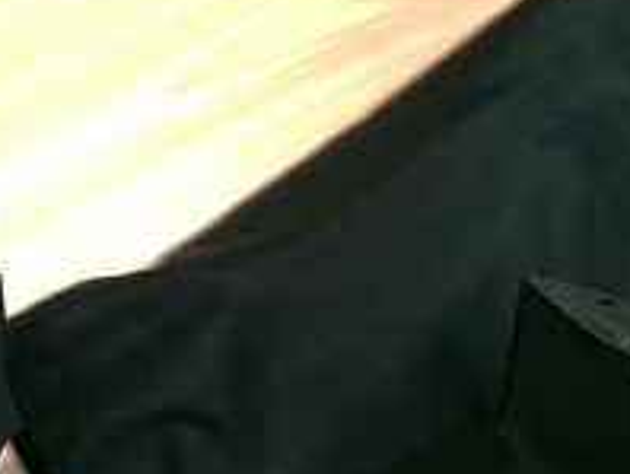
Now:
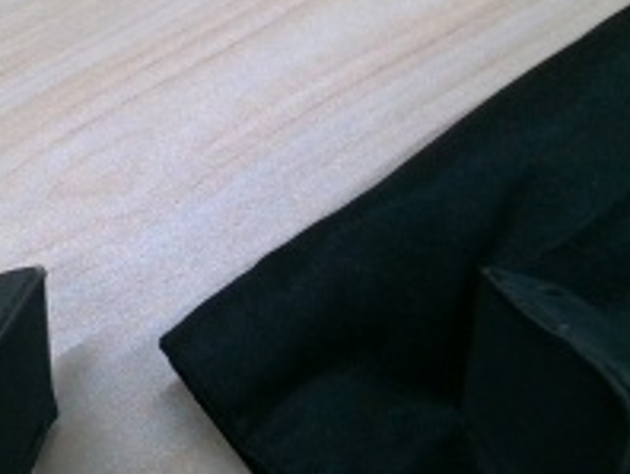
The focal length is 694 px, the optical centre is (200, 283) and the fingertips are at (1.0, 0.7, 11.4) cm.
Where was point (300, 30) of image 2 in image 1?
[87, 121]
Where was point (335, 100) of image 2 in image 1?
[110, 178]
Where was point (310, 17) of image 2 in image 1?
[95, 111]
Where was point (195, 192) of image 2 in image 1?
out of view
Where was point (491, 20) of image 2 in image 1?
[237, 118]
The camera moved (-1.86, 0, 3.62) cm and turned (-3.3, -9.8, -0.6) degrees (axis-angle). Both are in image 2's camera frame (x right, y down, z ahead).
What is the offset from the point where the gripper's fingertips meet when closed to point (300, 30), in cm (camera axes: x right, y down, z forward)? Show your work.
In image 1: (87, 121)
Lens distortion: small
Without the rotation = (87, 121) rotated by (3.3, 9.8, 0.6) degrees = (208, 80)
Disparity in x = 208 − 300 = -92 px
Pixels from centre = 208 − 200 = 8 px
Depth = (focal length × move right − pixels from centre × move ahead) ÷ disparity = (694 × (-1.86) − 8 × 3.62) ÷ (-92) = (-1290.84 − 28.96) ÷ (-92) = -1319.8 ÷ (-92) = 14.3 cm
Right of the camera = (x − centre x) × depth ÷ focal length = (300 − 200) × 14.3 ÷ 694 = 2.1 cm
Down from the camera = (y − centre y) × depth ÷ focal length = (30 − 283) × 14.3 ÷ 694 = -5.2 cm
Offset = (right, down, depth) − fingertips = (2.1, -5.2, 14.3) − (1.0, 0.7, 11.4) = (1.1, -5.9, 2.9) cm
Between the fingers? no
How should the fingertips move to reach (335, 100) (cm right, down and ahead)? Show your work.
In image 1: (110, 178)
Lens distortion: small
Without the rotation = (110, 178) rotated by (3.3, 9.8, 0.6) degrees = (230, 137)
Disparity in x = 230 − 335 = -105 px
Pixels from centre = 230 − 200 = 30 px
Depth = (focal length × move right − pixels from centre × move ahead) ÷ disparity = (694 × (-1.86) − 30 × 3.62) ÷ (-105) = (-1290.84 − 108.6) ÷ (-105) = -1399.44 ÷ (-105) = 13.3 cm
Right of the camera = (x − centre x) × depth ÷ focal length = (335 − 200) × 13.3 ÷ 694 = 2.6 cm
Down from the camera = (y − centre y) × depth ÷ focal length = (100 − 283) × 13.3 ÷ 694 = -3.5 cm
Offset = (right, down, depth) − fingertips = (2.6, -3.5, 13.3) − (1.0, 0.7, 11.4) = (1.6, -4.2, 1.9) cm
Between the fingers? no
